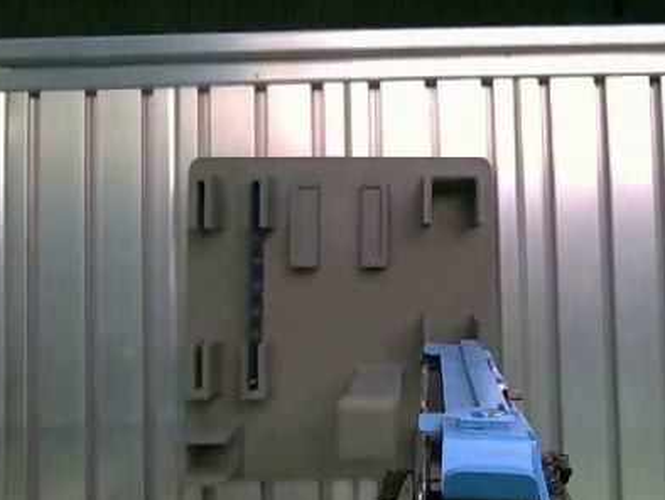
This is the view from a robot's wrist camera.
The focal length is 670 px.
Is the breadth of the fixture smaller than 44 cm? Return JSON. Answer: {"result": true}
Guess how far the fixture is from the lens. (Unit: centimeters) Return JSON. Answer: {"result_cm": 44.9}
